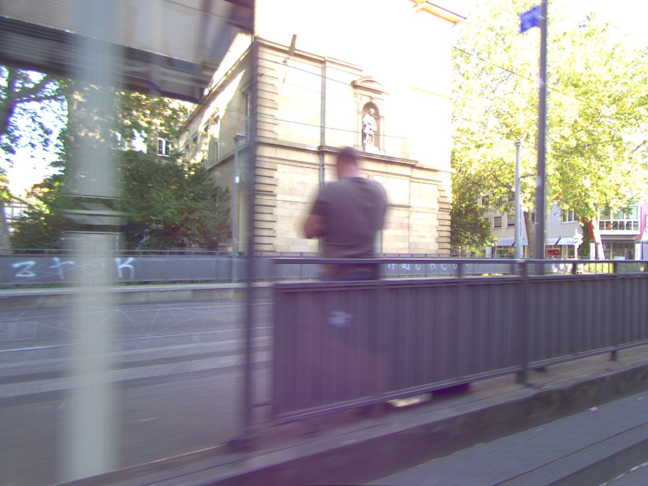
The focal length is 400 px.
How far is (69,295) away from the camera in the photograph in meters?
9.06

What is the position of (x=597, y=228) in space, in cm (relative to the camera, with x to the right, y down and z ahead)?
(2671, -134, 3714)

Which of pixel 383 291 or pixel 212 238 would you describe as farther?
pixel 212 238

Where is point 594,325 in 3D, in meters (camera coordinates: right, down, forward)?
(2.59, 0.76, 3.64)

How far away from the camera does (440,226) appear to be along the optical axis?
80.7 feet

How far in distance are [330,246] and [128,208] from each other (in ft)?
66.0

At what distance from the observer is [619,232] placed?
37.4 metres

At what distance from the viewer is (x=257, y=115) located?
6.81ft

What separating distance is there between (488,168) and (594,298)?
92.2ft

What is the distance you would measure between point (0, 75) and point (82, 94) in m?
0.27

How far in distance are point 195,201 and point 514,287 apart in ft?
64.4

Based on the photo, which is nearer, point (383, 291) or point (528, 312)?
point (383, 291)

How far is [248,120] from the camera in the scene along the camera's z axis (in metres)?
2.07

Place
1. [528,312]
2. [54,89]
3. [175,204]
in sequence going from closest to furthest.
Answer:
[54,89] → [528,312] → [175,204]

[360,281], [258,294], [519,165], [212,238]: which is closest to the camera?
[360,281]

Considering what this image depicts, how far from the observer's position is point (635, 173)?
28.9 metres

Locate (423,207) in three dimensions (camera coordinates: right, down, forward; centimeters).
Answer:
(606, -206, 2400)

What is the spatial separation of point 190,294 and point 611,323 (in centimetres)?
891

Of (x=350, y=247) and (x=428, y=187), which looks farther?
(x=428, y=187)

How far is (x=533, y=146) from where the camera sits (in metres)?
3.46

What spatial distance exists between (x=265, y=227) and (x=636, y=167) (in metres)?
29.4

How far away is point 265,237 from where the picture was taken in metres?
19.4

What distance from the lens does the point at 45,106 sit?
170cm
